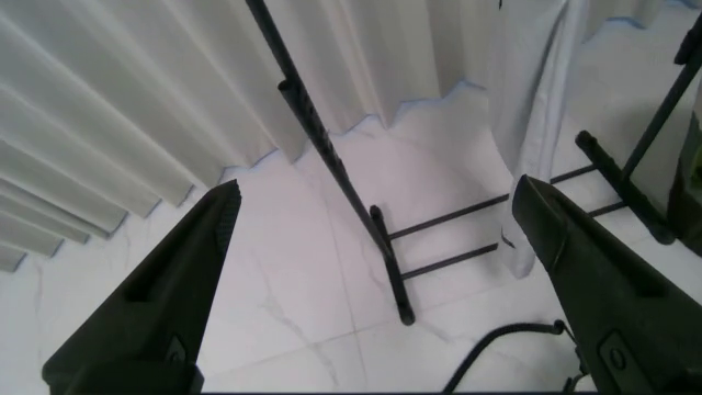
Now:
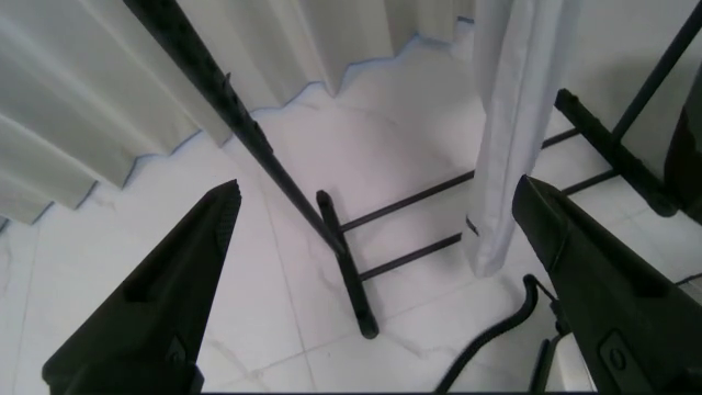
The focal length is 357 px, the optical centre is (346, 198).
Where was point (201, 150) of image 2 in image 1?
[276, 165]
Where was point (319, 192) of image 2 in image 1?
[372, 206]
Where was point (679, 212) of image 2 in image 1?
[676, 241]
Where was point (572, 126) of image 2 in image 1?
[590, 163]
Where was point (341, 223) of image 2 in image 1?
[389, 232]
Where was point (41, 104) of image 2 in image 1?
[167, 128]
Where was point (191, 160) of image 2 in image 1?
[268, 174]
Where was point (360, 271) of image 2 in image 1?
[402, 272]
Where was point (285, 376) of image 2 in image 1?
[340, 349]
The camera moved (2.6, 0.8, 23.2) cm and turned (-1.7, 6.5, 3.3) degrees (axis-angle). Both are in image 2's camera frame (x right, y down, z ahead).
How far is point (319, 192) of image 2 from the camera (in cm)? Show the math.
Match in image 1: (372, 206)
Lens distortion: small
Without the rotation = (372, 206) rotated by (1.7, -6.5, -3.3) degrees = (332, 195)
Disparity in x = 332 - 319 = 13 px
Pixels from centre = 332 - 346 = -14 px
Depth = (focal length × move right - pixels from centre × move ahead) / disparity = (357 × 2.6 - (-14) × 23.2) / 13 = (928.2 - (-324.8)) / 13 = 1253 / 13 = 96.4 cm
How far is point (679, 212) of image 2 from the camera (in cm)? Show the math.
Match in image 1: (676, 241)
Lens distortion: too large to triangulate
Depth ≈ 76.8 cm
